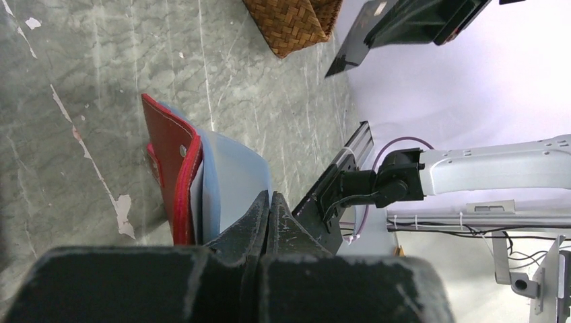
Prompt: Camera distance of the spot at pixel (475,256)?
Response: roughly 96.8 centimetres

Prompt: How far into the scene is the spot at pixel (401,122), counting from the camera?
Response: roughly 72.4 centimetres

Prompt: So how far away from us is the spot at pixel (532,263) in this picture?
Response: roughly 72.8 centimetres

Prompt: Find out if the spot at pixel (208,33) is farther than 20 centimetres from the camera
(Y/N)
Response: Y

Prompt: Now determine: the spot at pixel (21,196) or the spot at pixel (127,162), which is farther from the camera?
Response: the spot at pixel (127,162)

